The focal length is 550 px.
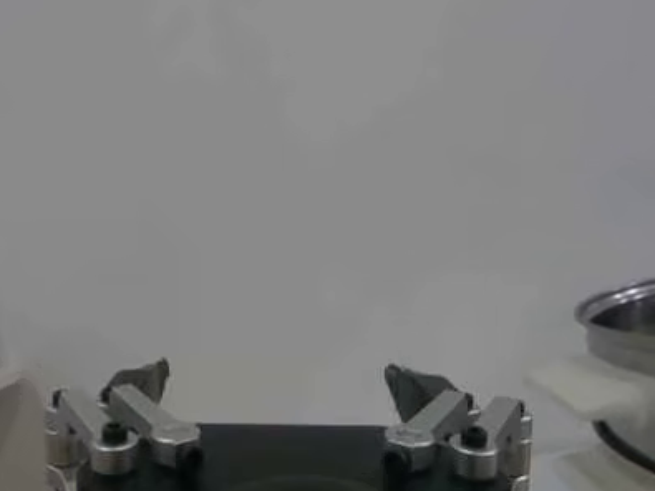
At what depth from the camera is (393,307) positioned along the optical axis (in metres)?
0.678

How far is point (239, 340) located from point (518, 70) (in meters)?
0.466

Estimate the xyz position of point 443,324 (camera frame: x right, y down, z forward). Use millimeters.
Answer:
(136, 94, 679)

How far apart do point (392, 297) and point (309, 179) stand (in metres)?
0.175

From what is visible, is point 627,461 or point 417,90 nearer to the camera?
point 627,461

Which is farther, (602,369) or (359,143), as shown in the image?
(359,143)

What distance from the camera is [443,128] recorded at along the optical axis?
2.206 ft

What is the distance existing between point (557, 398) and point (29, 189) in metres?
0.644

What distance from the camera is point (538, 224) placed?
676 millimetres

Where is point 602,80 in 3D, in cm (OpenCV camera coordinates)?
(31.6, -19.2, 67.3)

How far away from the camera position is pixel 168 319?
676mm

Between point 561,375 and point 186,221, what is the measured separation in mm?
470

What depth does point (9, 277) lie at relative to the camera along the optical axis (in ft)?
2.207

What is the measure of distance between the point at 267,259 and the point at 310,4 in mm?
318

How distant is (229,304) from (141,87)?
29.8 cm

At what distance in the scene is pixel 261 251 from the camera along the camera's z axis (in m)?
0.674

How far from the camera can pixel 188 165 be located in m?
0.671

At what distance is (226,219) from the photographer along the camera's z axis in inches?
26.49

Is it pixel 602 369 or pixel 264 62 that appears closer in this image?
pixel 602 369

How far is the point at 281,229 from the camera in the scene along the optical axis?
26.52 inches

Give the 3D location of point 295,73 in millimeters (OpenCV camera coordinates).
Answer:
(-41, -211, 670)
